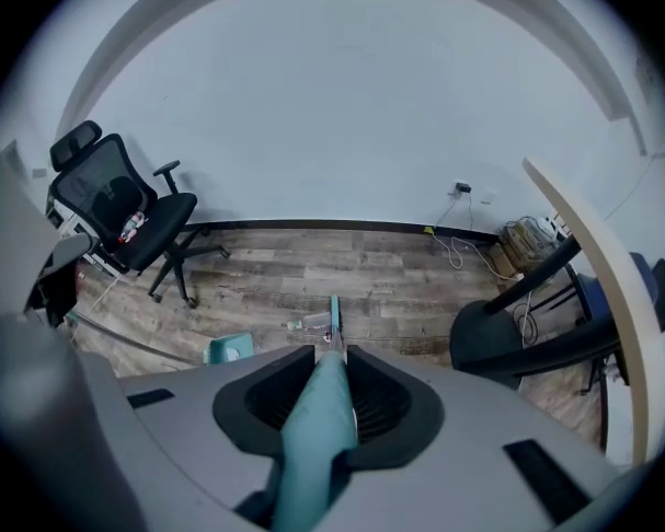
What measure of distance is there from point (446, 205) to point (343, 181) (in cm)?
64.8

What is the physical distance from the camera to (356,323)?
0.765m

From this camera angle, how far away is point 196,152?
662mm

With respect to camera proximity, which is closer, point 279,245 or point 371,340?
point 371,340

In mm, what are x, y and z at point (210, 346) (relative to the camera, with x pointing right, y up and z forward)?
(-575, -382, 632)

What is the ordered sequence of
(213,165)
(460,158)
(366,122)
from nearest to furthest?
(366,122) < (460,158) < (213,165)

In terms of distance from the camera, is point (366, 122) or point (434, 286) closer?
point (366, 122)

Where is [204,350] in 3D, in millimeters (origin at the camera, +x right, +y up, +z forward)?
(-672, -446, 681)

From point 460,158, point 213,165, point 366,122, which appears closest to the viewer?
point 366,122

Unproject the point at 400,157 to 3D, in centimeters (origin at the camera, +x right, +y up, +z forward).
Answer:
(32.9, 52.9, 68.0)

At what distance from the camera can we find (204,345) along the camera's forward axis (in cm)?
69.7

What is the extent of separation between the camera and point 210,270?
0.959 meters

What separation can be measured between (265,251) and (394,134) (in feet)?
3.193

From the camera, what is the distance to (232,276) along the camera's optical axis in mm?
932

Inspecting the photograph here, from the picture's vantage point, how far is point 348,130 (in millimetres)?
608

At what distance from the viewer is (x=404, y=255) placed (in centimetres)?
98.0

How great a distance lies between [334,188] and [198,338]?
112.5 centimetres

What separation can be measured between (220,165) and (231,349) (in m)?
0.995

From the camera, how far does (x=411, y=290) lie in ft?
2.782

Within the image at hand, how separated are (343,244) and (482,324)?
958 millimetres

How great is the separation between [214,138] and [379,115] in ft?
2.674

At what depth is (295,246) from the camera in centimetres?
104.2

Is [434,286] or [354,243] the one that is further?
[354,243]
